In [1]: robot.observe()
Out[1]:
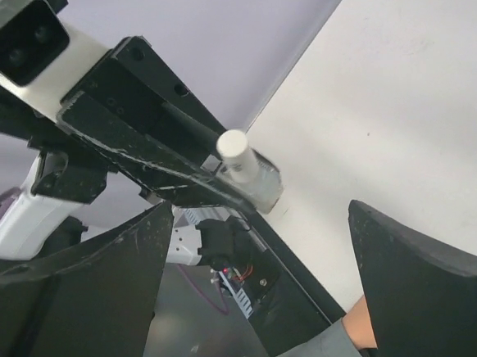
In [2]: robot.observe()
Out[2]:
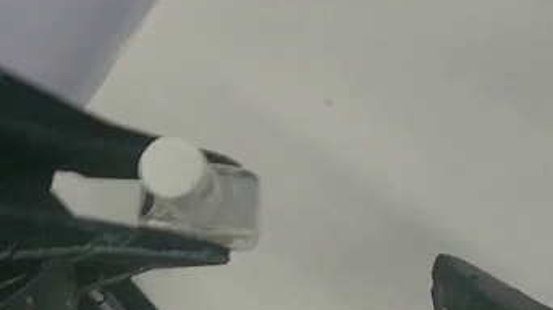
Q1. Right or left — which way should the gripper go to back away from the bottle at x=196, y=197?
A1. right

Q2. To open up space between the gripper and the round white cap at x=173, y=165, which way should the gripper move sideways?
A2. right

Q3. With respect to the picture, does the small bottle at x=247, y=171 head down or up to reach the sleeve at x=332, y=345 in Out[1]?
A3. down

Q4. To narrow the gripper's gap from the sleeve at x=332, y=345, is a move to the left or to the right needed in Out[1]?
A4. right

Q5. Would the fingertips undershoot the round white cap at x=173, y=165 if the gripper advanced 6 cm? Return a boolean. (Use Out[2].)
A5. false

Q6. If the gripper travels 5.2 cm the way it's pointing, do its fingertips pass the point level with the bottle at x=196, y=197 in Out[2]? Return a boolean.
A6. true

